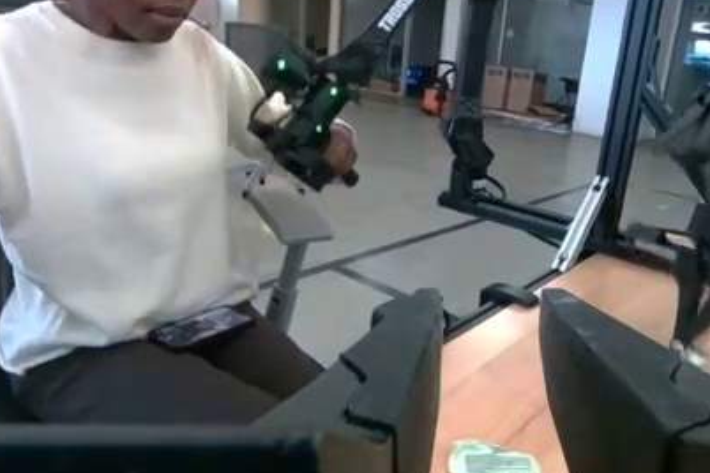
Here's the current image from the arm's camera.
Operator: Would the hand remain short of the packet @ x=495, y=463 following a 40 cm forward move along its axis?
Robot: No.
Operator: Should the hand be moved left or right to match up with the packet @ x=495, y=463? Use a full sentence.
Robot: Relative to the end effector, the packet @ x=495, y=463 falls on the right.
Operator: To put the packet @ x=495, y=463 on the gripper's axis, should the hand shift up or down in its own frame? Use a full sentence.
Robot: To aim directly at the packet @ x=495, y=463, the end effector must shift, in its own frame, down.
